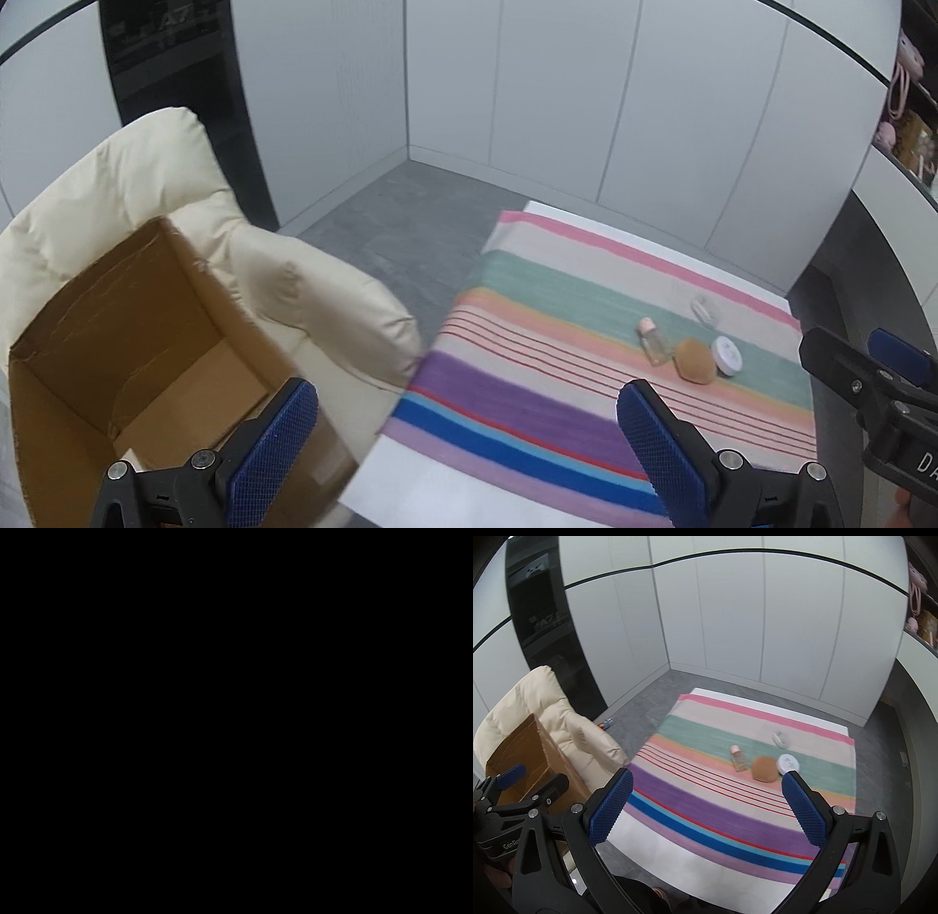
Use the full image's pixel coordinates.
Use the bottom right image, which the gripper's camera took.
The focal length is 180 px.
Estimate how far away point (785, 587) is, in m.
0.75
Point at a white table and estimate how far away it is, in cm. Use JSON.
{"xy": [659, 856], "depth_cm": 26.3}
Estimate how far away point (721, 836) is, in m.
0.29
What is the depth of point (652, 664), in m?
1.51
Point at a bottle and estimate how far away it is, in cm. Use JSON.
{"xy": [738, 758], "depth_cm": 41.6}
